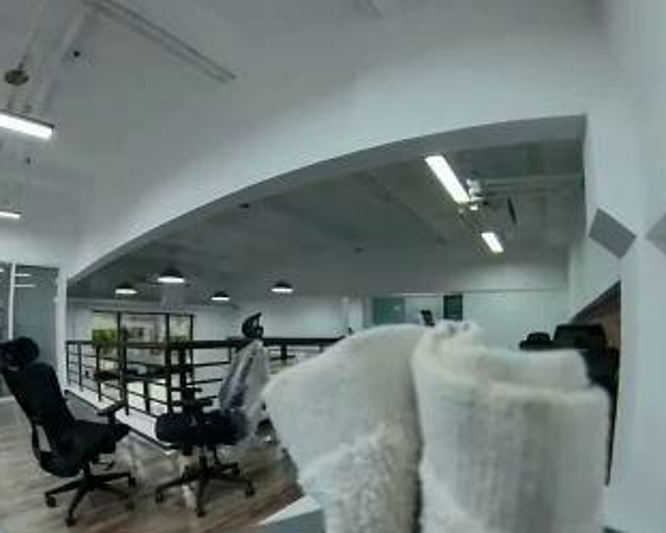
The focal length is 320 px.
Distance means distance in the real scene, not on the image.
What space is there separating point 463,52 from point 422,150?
2.103 feet

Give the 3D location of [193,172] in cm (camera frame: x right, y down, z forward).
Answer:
(-132.9, -90.5, 320.2)

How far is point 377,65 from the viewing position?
81.21 inches

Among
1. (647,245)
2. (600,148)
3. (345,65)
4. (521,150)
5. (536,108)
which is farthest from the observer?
(521,150)

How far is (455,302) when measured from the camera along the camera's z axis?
5253 millimetres

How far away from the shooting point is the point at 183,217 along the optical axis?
320.5 cm

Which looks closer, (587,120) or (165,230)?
(587,120)

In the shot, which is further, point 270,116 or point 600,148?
point 270,116

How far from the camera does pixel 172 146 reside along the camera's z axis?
363.5 centimetres

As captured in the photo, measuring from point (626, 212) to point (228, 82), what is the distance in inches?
135.49

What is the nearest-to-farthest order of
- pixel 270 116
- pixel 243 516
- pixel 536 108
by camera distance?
pixel 536 108, pixel 243 516, pixel 270 116

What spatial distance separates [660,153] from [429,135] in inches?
45.87

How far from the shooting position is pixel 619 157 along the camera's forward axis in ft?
3.327

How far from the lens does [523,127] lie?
144.8 cm

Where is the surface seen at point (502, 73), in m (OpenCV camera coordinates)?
(0.815, -1.094, 1.524)

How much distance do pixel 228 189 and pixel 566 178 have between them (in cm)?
327.2

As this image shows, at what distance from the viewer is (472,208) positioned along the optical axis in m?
4.201

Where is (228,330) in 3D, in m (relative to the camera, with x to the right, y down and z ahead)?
(-1.922, 1.092, 5.952)

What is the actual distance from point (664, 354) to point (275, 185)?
2549 mm

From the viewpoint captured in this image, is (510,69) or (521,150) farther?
(521,150)

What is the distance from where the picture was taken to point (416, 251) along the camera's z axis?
5432mm

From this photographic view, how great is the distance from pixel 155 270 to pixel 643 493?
23.576 feet

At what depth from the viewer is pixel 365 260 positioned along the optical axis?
545.6 centimetres
